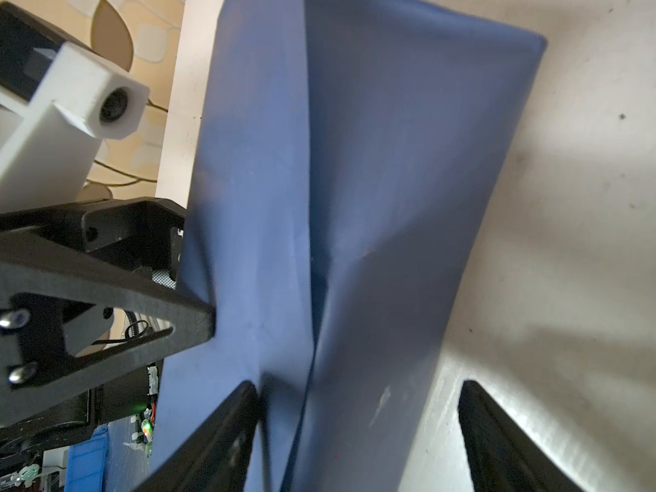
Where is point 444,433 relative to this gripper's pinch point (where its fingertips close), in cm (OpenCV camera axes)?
(4.3, 3.2, 2.7)

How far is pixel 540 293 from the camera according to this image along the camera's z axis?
0.312 ft

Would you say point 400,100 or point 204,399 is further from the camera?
point 204,399

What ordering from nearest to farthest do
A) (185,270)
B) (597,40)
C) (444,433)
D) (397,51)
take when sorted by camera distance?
(397,51) < (597,40) < (444,433) < (185,270)

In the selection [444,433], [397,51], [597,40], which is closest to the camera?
[397,51]

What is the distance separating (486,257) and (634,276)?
0.04 meters

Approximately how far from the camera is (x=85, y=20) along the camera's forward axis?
0.51 m

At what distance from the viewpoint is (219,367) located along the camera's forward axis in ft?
0.42

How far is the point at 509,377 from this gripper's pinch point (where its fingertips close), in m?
0.06

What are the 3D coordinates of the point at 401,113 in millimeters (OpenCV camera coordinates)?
(18, -30, 65)

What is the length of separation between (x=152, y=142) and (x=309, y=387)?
0.68 meters

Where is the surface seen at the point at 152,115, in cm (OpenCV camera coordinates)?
(-35.1, -24.8, 59.8)

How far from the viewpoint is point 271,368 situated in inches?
3.60

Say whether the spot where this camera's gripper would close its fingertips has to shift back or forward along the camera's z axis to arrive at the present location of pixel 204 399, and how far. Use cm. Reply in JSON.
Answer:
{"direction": "forward", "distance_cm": 4.2}

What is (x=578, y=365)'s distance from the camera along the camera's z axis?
8.6 cm

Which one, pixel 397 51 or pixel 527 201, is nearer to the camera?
pixel 397 51

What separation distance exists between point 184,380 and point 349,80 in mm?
155

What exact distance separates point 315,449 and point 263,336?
36mm

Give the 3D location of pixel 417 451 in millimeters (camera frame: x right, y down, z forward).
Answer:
(44, 93, 132)

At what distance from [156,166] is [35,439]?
1.512 feet

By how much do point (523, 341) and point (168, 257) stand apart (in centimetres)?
22.3

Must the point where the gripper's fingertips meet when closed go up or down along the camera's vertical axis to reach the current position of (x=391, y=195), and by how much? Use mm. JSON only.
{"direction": "up", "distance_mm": 60}

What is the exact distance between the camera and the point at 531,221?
97mm

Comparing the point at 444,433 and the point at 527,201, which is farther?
the point at 444,433

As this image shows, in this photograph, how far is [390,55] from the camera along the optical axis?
0.06 m

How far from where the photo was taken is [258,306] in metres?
0.10

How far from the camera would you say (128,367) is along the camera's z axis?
13.1cm
